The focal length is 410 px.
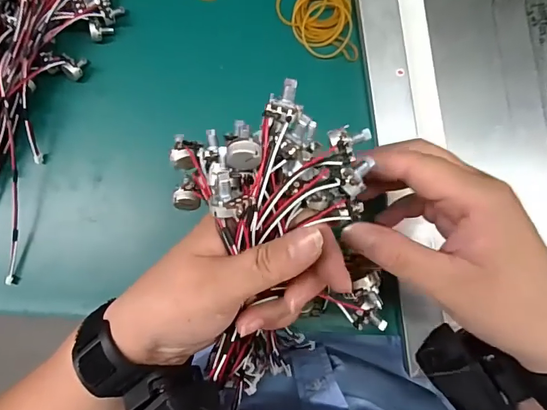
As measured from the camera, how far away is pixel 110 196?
0.352 m

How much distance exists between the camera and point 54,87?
35.8 cm

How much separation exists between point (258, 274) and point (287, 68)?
0.726ft

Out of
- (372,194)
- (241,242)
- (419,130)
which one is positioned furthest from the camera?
(419,130)

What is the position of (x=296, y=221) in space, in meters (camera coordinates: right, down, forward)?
(0.011, 0.008, 0.209)

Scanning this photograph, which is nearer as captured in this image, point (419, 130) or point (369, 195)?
point (369, 195)

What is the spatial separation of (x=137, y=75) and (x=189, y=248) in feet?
0.717

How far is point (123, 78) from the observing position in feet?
1.184

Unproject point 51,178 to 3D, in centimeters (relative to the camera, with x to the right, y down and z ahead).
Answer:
(-19.8, -2.4, 36.0)

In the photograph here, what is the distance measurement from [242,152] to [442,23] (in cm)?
24.6

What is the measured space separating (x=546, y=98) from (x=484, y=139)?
0.057 metres

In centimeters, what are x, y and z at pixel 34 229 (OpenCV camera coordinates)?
(-21.3, 2.2, 35.9)

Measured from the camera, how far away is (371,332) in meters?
0.422

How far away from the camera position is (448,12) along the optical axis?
0.341 m

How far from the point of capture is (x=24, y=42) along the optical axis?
12.77 inches

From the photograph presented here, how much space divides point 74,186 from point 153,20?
162 mm

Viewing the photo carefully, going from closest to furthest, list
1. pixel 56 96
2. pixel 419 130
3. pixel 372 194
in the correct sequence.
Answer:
pixel 372 194
pixel 419 130
pixel 56 96

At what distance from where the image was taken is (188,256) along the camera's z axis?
20.8cm

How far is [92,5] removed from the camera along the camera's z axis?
0.345 metres

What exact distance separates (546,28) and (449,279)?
0.259 metres

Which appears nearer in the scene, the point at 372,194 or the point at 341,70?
the point at 372,194

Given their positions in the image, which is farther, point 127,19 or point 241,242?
point 127,19

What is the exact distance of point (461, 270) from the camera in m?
0.197
